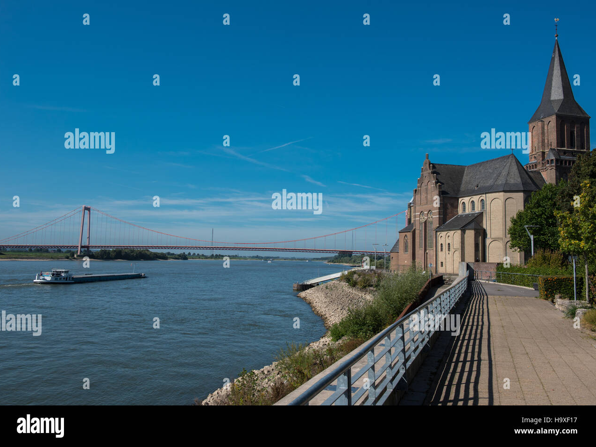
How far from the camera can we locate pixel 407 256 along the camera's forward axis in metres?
62.4

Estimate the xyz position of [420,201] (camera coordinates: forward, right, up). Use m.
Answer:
(61.92, 18.89, 3.46)

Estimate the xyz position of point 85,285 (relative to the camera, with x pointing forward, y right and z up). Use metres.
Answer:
(56.33, -29.94, -8.70)

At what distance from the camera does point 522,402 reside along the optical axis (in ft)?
18.6

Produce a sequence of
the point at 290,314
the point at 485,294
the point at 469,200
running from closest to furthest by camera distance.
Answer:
the point at 485,294, the point at 290,314, the point at 469,200

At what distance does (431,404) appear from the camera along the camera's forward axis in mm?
5524

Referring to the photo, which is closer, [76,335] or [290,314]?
[76,335]

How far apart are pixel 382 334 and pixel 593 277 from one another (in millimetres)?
17136

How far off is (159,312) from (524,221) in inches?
1545

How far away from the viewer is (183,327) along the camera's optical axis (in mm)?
25794

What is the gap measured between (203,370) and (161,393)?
105 inches

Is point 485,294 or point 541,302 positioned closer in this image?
point 541,302

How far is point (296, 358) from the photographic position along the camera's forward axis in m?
12.5

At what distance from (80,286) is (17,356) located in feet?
128

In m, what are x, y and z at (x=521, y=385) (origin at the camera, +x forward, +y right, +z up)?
(6.48, 3.62, -2.62)

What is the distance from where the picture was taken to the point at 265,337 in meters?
22.6

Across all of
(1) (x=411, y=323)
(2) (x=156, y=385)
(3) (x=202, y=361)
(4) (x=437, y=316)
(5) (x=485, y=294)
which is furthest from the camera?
(5) (x=485, y=294)

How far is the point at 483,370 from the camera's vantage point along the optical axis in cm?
731

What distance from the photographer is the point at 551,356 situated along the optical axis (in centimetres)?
860

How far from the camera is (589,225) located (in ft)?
52.1

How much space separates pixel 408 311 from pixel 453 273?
4474 cm

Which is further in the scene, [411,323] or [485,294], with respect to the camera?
[485,294]
